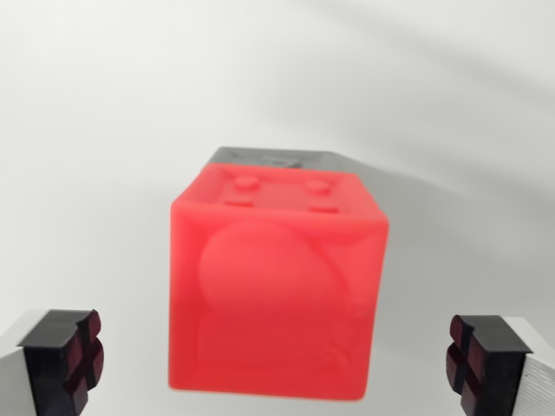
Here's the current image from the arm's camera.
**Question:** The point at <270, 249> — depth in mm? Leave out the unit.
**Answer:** 108

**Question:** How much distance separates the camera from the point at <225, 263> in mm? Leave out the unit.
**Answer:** 108

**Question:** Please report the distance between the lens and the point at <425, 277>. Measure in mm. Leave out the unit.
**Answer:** 227

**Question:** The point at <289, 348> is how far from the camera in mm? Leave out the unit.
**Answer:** 113

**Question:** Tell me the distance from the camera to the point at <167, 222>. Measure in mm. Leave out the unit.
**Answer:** 218

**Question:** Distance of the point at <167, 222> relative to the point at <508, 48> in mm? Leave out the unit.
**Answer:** 177

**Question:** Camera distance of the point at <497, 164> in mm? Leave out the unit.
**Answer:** 210

